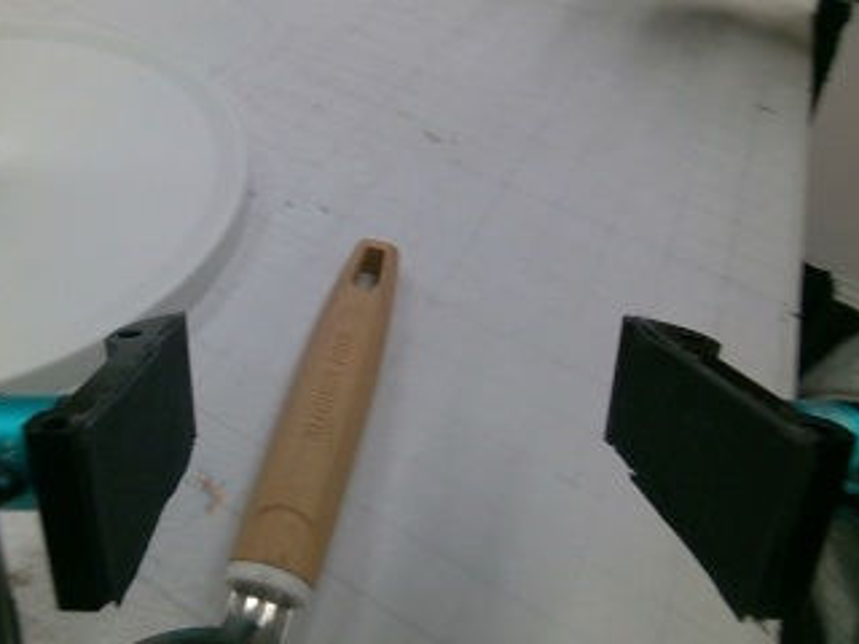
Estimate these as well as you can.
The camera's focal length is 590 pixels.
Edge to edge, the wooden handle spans 0.021 meters.
